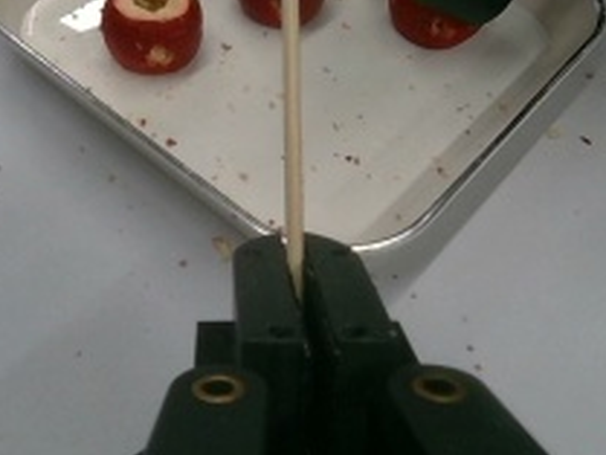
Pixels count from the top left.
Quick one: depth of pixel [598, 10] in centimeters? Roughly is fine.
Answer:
20 centimeters.
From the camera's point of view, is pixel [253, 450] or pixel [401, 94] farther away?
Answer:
Pixel [401, 94].
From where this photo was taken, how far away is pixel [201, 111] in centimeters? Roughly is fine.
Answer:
18 centimeters.
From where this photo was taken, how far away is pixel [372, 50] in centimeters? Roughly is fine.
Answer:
20 centimeters.
